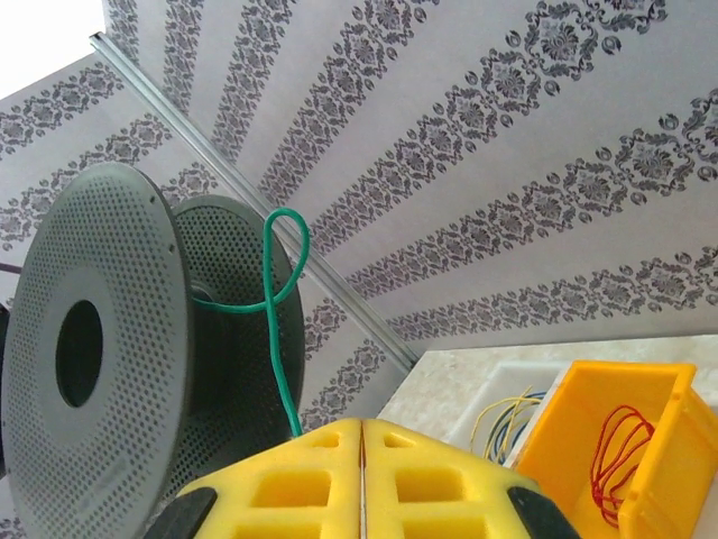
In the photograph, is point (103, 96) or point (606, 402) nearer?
point (606, 402)

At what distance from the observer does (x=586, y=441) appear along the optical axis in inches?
17.15

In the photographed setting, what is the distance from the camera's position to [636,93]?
35.6cm

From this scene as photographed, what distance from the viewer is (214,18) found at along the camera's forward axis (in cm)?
64.0

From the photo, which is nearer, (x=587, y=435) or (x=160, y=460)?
(x=160, y=460)

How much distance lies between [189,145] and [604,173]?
2.646 feet

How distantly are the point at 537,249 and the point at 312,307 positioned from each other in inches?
21.67

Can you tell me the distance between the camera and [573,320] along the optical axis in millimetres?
593

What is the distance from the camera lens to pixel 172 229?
0.184 meters

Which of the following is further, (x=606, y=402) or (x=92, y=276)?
(x=606, y=402)

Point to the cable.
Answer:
(274, 326)

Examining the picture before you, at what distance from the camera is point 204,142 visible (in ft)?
3.055

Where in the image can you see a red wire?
(617, 450)

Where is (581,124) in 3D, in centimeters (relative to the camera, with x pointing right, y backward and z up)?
(20.5, -40.3, 13.8)

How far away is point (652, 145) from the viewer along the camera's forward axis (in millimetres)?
376

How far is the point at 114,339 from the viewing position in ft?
0.659

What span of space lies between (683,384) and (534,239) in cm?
23.9

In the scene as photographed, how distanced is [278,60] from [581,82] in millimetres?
409

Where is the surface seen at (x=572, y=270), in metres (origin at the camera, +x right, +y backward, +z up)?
(0.259, -0.533, 0.005)
